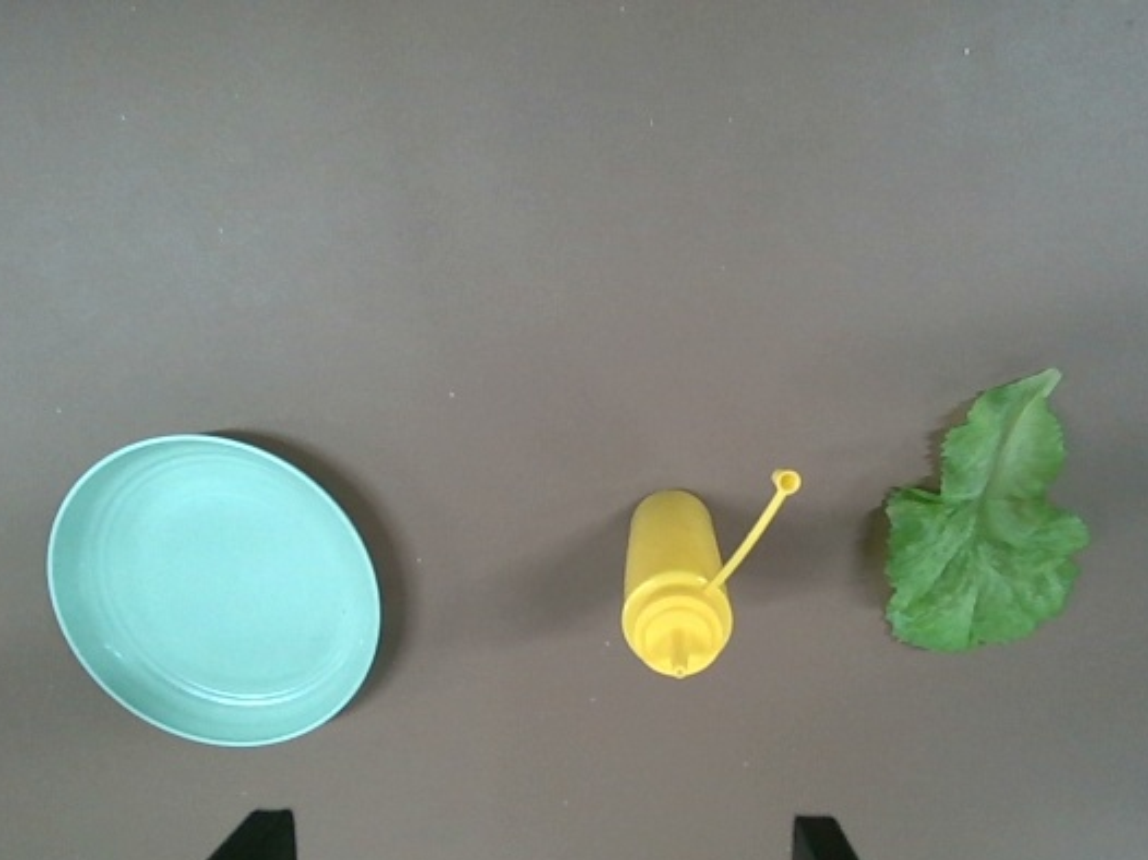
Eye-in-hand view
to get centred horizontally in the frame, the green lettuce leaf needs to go left.
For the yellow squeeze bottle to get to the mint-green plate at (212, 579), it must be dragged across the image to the left.
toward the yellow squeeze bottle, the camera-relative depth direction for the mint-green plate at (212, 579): closer
